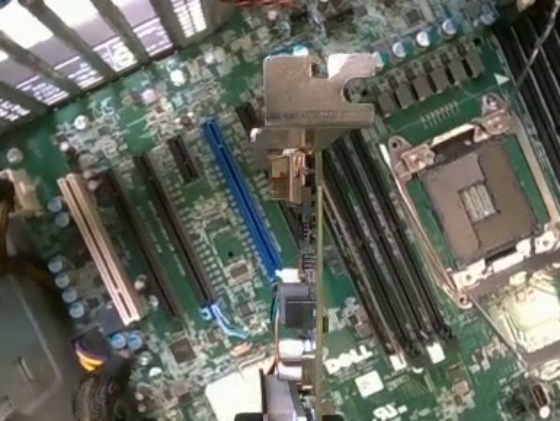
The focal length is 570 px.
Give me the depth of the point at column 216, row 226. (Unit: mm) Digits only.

313

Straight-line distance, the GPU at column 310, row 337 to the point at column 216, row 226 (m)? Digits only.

0.177

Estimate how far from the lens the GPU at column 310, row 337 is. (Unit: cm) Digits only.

14.3

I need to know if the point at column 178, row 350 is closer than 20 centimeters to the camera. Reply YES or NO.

NO

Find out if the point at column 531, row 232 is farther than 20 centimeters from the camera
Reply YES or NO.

YES

